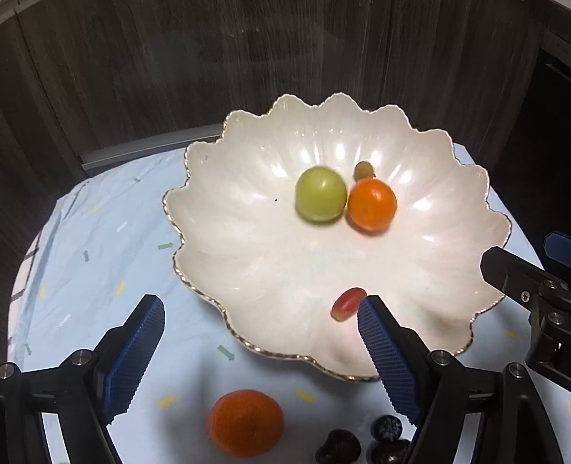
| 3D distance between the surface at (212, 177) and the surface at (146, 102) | 27.0 centimeters. |
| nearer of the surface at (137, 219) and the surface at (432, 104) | The surface at (137, 219). |
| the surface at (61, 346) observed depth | 18.7 centimeters. |
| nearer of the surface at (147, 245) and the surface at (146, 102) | The surface at (147, 245). |
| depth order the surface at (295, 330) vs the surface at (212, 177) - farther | The surface at (212, 177). |
